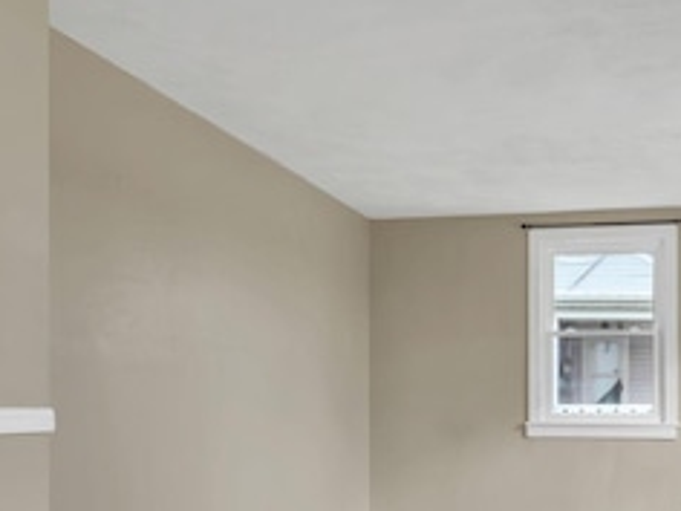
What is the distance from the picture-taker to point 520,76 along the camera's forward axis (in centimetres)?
407

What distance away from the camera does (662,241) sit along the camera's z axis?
647 cm

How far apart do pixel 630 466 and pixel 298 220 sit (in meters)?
2.94

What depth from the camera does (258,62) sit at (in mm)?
4123

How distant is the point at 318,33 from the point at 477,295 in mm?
3495

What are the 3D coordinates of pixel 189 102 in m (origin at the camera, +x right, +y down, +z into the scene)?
(-0.69, -0.70, 4.72)

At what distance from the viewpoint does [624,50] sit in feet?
12.2

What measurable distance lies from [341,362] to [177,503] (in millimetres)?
2313

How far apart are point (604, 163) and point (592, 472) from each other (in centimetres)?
240

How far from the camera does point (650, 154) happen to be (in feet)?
16.8

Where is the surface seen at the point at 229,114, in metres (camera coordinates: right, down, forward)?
(-0.51, -0.68, 4.85)

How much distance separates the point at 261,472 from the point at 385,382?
6.57ft

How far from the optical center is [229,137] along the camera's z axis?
5196 mm

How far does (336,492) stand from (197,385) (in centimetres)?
199

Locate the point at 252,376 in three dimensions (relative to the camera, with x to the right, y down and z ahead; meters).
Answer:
(-0.47, 0.70, 5.23)

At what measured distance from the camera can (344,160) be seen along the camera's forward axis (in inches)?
220

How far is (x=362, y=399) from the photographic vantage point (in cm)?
691

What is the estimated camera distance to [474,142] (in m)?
5.11
